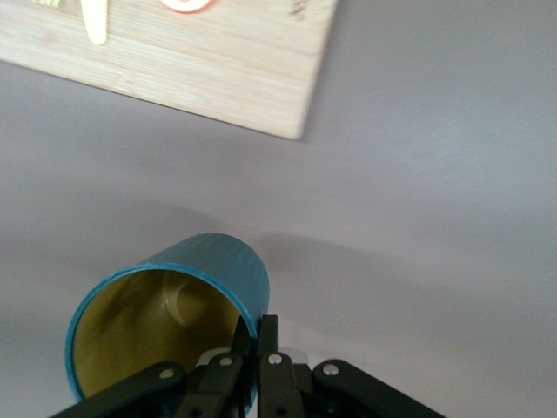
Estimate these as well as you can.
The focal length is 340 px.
Operator: Where in the image can you see the teal outer wall?
Robot: (228, 271)
Operator: Measure the straight-line distance from the spot at pixel (150, 208) to the spot at pixel (232, 26). Report lengths in inches. Digits only.
Robot: 6.3
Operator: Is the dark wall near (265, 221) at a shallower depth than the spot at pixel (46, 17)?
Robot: Not in the image.
